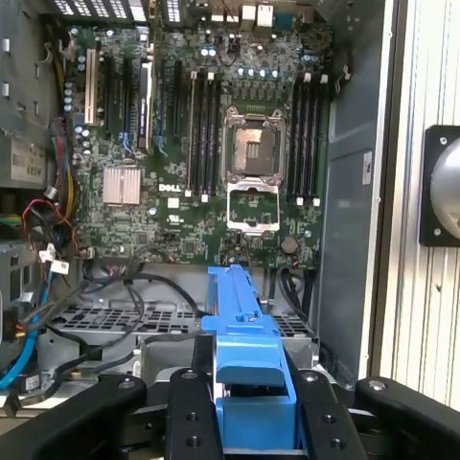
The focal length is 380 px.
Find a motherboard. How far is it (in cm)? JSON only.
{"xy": [198, 122], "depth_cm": 46.3}
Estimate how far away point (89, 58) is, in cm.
44.1
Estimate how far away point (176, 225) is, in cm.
47.2
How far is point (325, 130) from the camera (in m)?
0.47
